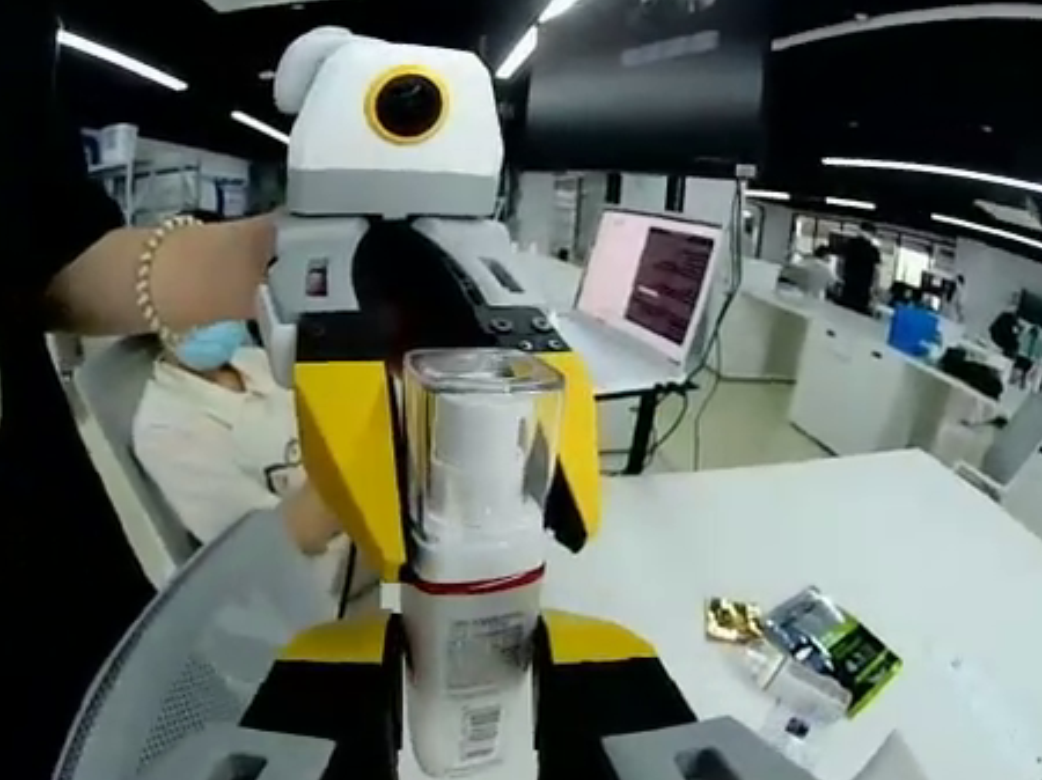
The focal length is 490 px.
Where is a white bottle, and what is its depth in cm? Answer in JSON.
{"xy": [485, 408], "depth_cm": 7.8}
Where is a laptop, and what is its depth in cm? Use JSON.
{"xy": [633, 322], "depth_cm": 79.5}
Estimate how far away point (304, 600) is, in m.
0.313
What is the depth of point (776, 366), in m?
3.456
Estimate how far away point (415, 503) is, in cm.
8.8
